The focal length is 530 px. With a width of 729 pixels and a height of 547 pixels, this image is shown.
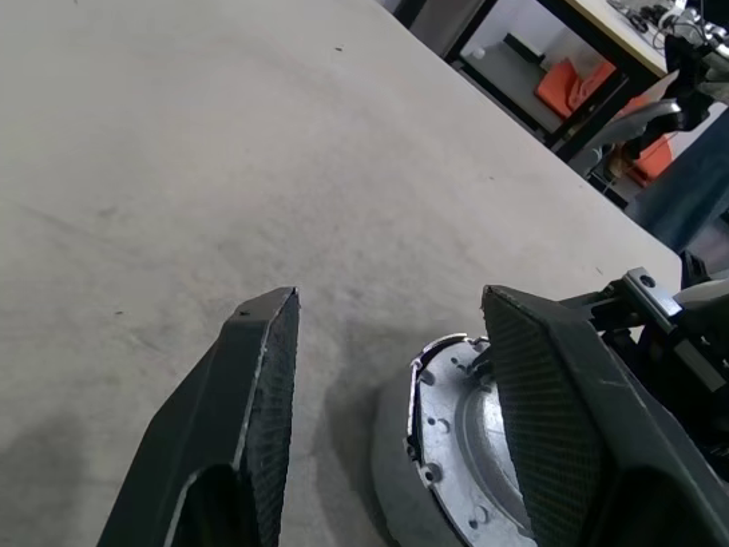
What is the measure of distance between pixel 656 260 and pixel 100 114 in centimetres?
45.7

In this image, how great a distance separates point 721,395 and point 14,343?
230 mm

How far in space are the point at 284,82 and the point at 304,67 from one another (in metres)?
0.04

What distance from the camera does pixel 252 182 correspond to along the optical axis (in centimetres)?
24.9

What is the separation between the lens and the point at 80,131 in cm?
21.0

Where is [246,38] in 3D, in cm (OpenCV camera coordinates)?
(-7.6, -15.3, 33.5)

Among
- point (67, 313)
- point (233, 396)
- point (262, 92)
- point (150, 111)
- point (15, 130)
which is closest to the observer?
point (233, 396)

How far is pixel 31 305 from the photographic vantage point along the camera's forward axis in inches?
6.18

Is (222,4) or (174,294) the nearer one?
(174,294)

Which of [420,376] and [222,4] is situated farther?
[222,4]

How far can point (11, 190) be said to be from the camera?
0.18m

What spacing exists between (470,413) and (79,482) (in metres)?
0.12

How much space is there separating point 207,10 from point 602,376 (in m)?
0.34

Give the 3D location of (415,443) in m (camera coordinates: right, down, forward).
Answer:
(0.016, 0.054, 0.170)

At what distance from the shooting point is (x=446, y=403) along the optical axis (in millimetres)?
188

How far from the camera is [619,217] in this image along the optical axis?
50.0 cm

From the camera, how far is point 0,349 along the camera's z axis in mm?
145

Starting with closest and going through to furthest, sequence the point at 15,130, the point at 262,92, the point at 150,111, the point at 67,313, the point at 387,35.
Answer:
the point at 67,313
the point at 15,130
the point at 150,111
the point at 262,92
the point at 387,35

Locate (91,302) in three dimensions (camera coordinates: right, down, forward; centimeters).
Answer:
(-8.9, 1.0, 16.8)

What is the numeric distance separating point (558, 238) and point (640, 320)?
19.8 centimetres

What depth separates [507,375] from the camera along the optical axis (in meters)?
0.10

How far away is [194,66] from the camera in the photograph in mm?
283

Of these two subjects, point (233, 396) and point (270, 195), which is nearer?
point (233, 396)
